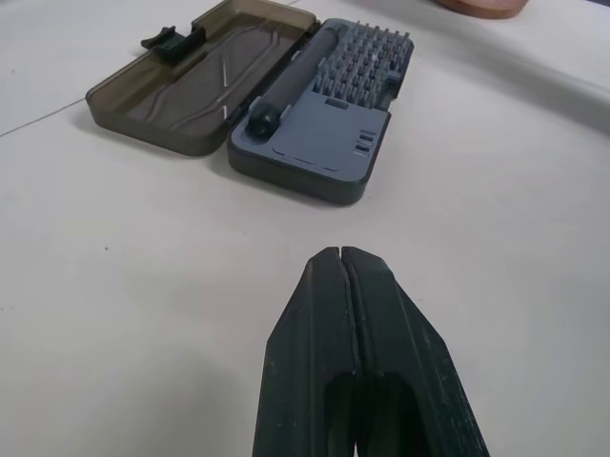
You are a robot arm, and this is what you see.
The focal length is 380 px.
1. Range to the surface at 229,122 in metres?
~0.214 m
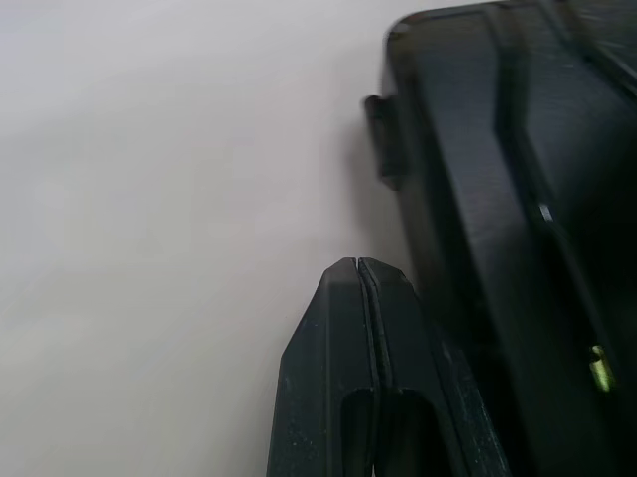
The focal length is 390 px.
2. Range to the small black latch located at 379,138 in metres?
~0.106 m
